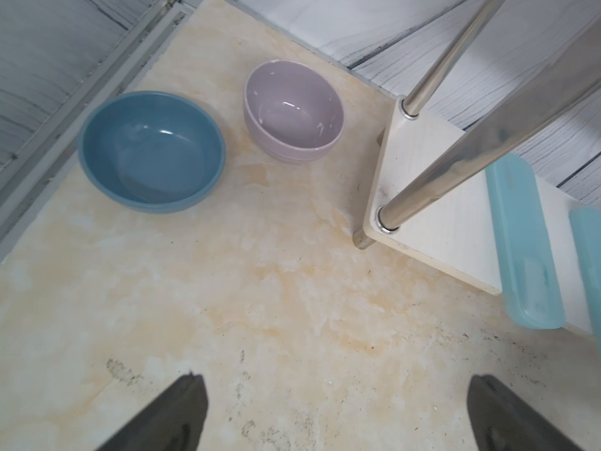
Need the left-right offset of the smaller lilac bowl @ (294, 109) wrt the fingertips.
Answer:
Left 4.2 cm
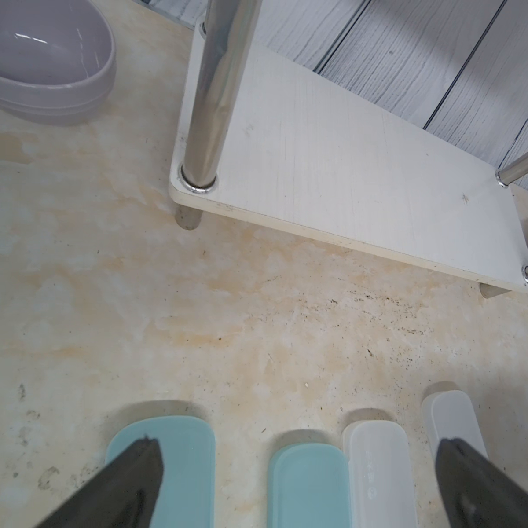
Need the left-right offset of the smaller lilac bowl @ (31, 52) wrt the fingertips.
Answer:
Left 21.8 cm
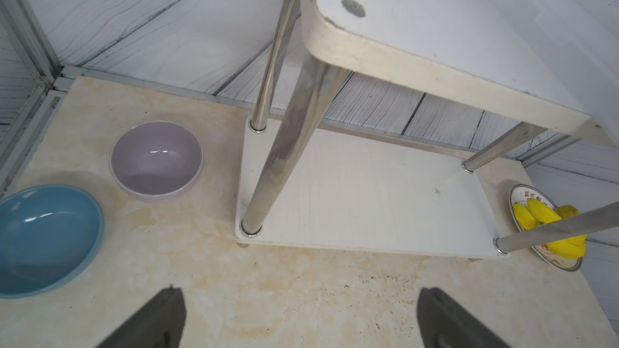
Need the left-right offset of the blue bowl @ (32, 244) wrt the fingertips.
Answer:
Left 30.7 cm
